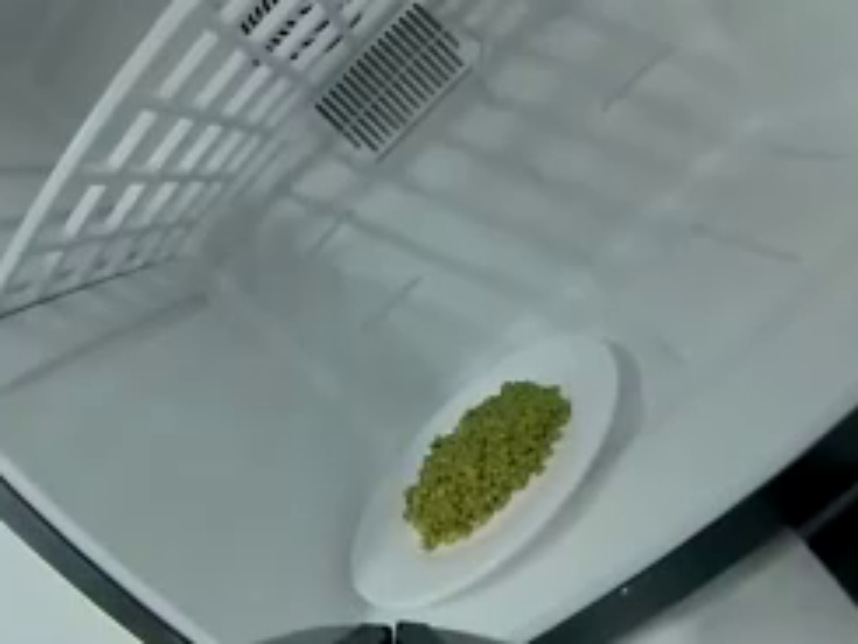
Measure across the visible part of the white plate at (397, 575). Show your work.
Actual span ≈ 14.4 cm
Opposite edges: (372, 601), (604, 344)
Span in the image = √((604 - 372)² + (601 - 344)²) = 346 px
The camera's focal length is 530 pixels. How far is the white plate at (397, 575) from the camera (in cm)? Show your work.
Depth = focal length · actual span / span in the image = 530 · 14.4 / 346 = 22.1 cm
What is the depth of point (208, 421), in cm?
24.8
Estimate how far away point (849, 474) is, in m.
0.131
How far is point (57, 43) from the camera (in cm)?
29.0
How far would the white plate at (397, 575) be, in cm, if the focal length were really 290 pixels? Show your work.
Depth = focal length · actual span / span in the image = 290 · 14.4 / 346 = 12.1 cm
